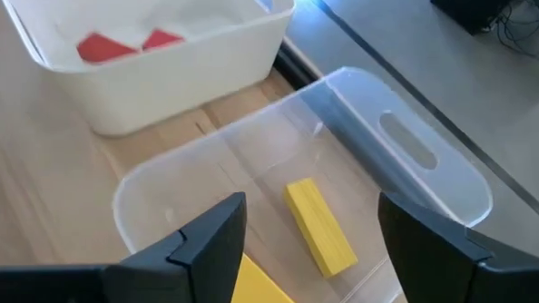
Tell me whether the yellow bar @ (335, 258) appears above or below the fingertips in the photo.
Below
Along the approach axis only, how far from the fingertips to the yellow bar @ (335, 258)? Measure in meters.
About 0.074m
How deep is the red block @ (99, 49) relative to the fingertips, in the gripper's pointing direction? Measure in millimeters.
About 186mm
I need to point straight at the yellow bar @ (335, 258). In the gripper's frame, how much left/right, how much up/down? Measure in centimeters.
Right by 2.4cm; down by 8.7cm
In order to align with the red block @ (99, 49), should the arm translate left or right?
Left
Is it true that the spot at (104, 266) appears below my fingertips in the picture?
Yes
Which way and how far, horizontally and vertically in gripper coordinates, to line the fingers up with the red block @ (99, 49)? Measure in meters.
Left by 0.182m; up by 0.051m
